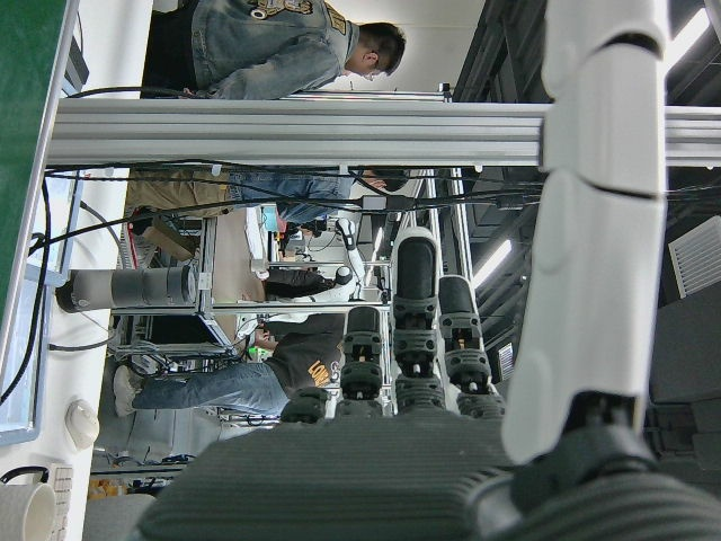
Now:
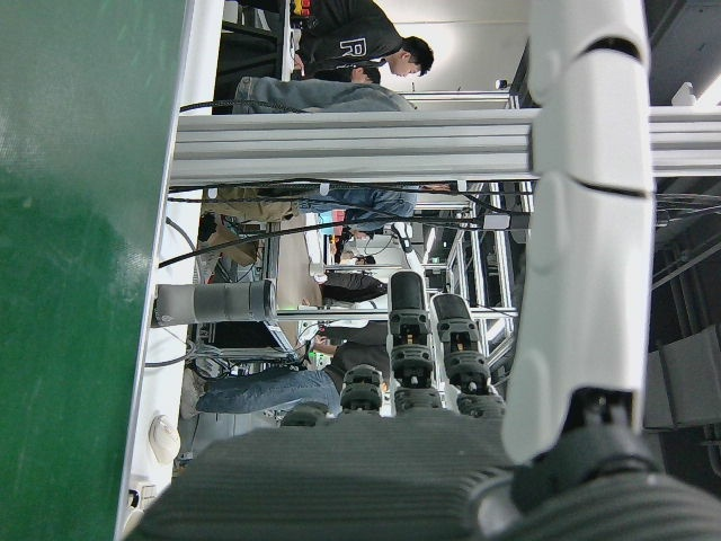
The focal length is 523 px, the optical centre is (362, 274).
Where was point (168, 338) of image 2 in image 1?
[87, 324]
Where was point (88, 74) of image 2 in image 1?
out of view
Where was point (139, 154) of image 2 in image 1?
[6, 122]
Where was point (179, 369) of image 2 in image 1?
[100, 354]
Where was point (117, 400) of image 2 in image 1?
out of view
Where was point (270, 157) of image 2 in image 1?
[163, 138]
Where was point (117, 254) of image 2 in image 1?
out of view
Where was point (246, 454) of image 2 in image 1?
on the gripper
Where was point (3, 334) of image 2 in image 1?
out of view
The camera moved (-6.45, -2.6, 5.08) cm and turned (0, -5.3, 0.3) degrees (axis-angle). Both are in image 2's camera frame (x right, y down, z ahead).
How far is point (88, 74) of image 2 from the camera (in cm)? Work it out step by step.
Match in image 1: out of view, so can't triangulate
Depth by eye ≈ 22.1 cm
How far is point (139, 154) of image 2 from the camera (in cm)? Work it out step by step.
Match in image 1: (6, 122)
Lens distortion: small
Corrected for the turn = (6, 122) rotated by (0, 5.3, -0.3) degrees = (72, 132)
Parallax in x = 72 - 139 = -67 px
Pixels from centre = 72 - 362 = -290 px
Depth = (focal length · move right - pixels from centre · move ahead) / parallax = (523 · (-6.45) - (-290) · 5.08) / (-67) = (-3373.35 - (-1473.2)) / (-67) = -1900.15 / (-67) = 28.4 cm
